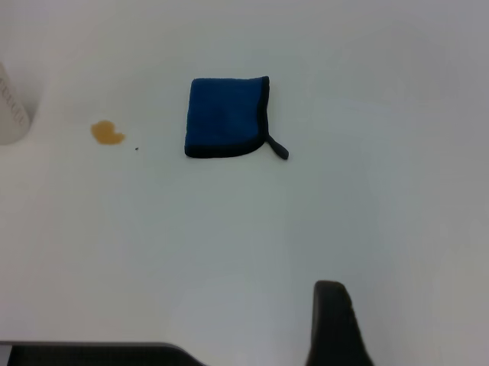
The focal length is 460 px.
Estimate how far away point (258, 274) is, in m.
0.501
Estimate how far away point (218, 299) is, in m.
0.489
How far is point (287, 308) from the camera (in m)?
0.479
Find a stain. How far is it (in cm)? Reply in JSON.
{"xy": [104, 133], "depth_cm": 61.8}
